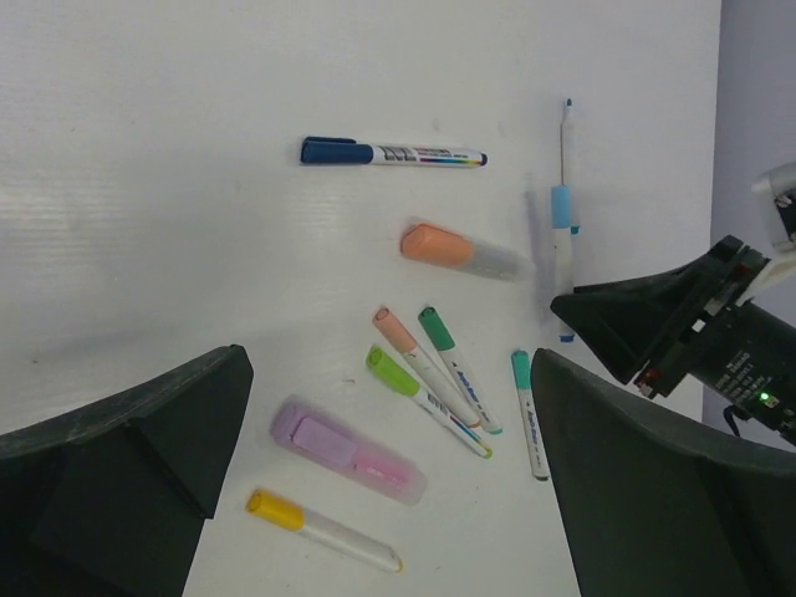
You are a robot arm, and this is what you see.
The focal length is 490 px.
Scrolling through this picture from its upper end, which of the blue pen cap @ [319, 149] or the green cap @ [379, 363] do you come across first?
the blue pen cap
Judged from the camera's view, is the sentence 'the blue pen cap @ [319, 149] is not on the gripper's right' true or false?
true
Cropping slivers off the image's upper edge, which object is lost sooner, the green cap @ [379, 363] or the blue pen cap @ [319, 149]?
the blue pen cap
